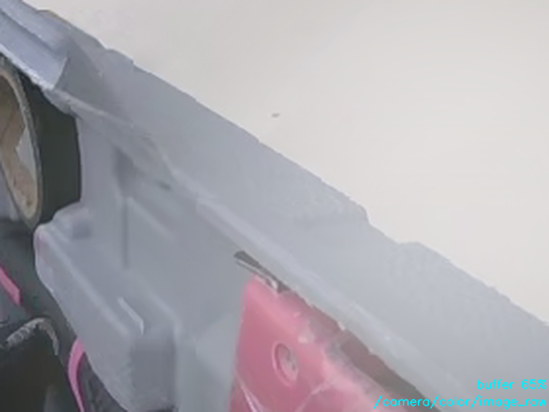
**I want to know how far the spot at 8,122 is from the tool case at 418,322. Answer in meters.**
around 0.10 metres

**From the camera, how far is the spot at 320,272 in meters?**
around 0.07 metres

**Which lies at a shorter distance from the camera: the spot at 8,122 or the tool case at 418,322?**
the tool case at 418,322

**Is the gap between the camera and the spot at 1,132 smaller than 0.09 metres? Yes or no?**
no

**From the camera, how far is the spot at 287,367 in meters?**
around 0.08 metres

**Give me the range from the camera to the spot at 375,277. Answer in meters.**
around 0.07 metres

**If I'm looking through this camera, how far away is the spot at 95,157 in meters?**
around 0.13 metres

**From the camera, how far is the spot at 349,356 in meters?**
around 0.07 metres

